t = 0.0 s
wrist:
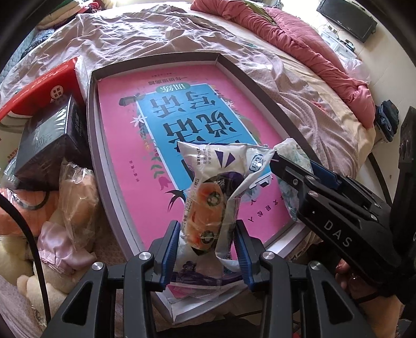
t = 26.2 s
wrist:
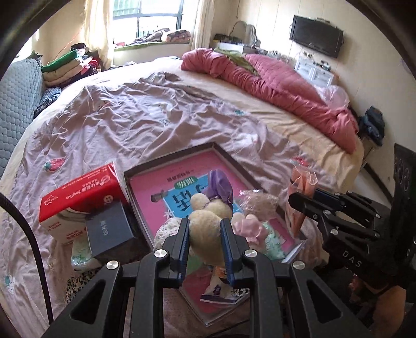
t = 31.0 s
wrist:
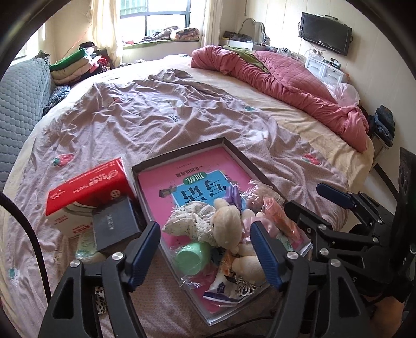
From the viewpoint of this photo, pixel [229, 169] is 14 inches away.
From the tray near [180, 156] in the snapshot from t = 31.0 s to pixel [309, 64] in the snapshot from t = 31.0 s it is 87 inches.
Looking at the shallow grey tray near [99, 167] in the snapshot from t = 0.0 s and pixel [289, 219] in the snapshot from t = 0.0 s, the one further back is pixel [289, 219] in the snapshot from t = 0.0 s.
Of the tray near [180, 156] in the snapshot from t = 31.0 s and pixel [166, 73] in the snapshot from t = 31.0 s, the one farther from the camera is pixel [166, 73] in the snapshot from t = 31.0 s.
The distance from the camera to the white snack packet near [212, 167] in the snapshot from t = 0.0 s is 4 inches.
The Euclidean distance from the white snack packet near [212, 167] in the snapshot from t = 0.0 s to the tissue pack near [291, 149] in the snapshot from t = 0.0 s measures 4 inches.
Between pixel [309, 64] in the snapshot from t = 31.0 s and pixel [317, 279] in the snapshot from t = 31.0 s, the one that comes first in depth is pixel [317, 279] in the snapshot from t = 31.0 s.
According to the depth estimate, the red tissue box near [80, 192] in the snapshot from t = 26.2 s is 8 inches from the camera.
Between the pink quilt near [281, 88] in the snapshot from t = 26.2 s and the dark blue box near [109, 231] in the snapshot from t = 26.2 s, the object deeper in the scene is the pink quilt.
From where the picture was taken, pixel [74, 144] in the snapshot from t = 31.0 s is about 15 inches away.
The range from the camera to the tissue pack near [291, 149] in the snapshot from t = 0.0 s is 6 inches.
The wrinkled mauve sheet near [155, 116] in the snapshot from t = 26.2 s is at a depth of 20 inches.
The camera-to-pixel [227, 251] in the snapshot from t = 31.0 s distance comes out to 8 inches.
